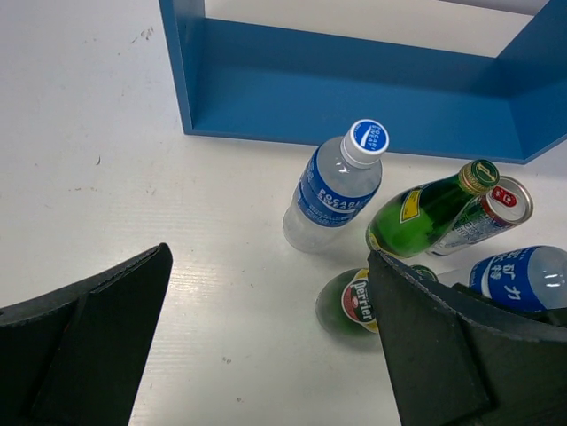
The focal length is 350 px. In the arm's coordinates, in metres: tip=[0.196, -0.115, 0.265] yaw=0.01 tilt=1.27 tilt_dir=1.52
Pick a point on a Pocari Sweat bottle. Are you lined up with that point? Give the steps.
Pocari Sweat bottle: pixel (540, 290)
Spot straight below the gripper: (234, 315)
Offset right in the image: about 0.213 m
Offset up in the image: about 0.006 m
Image right, in the arm's axes = (cos(yaw), sin(yaw)) = (cos(0.01), sin(0.01)) = (1.000, 0.010)
Image up, in the arm's axes = (-sin(yaw), cos(yaw)) = (-0.010, 1.000)
Move = offset right * image right + offset up * image up = 0.213 * (1.000, 0.010) + 0.006 * (-0.010, 1.000) = (0.213, 0.008) m
Target = tip + move = (0.196, -0.115) + (0.213, 0.008) = (0.409, -0.107) m
Length of the move = sqrt(0.213^2 + 0.008^2) = 0.213 m
Lined up (within 0.02 m)? 0.213 >= 0.02, so no
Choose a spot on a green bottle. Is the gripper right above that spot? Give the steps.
Green bottle: pixel (343, 306)
Spot straight below the gripper: (234, 315)
Offset right in the image: about 0.091 m
Offset up in the image: about 0.001 m
Image right, in the arm's axes = (cos(yaw), sin(yaw)) = (cos(0.01), sin(0.01)) = (1.000, 0.010)
Image up, in the arm's axes = (-sin(yaw), cos(yaw)) = (-0.010, 1.000)
Move = offset right * image right + offset up * image up = 0.091 * (1.000, 0.010) + 0.001 * (-0.010, 1.000) = (0.091, 0.002) m
Target = tip + move = (0.196, -0.115) + (0.091, 0.002) = (0.287, -0.113) m
Length of the move = sqrt(0.091^2 + 0.002^2) = 0.091 m
Lined up (within 0.02 m)? 0.091 >= 0.02, so no
